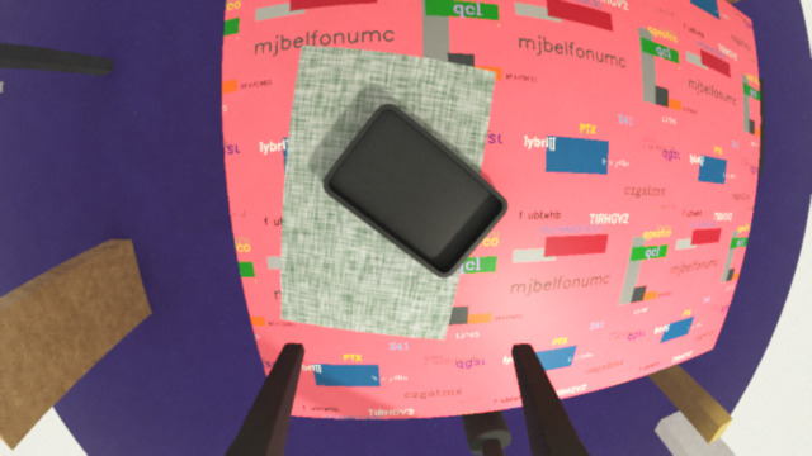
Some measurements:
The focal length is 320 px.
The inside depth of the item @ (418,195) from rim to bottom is 0.9 inches.
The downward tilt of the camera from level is 74°.
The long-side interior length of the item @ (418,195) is 7.6 inches.
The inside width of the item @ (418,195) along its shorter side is 4.8 inches.
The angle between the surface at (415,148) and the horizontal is 0°.
